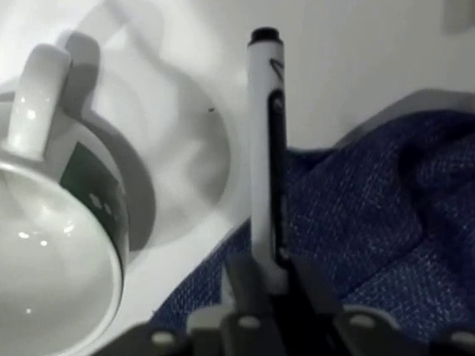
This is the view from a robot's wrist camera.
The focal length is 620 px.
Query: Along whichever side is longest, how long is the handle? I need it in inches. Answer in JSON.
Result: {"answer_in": 2.0}
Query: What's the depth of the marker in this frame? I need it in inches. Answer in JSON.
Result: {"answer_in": 6.0}
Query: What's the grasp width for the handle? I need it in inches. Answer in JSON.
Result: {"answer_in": 0.7}
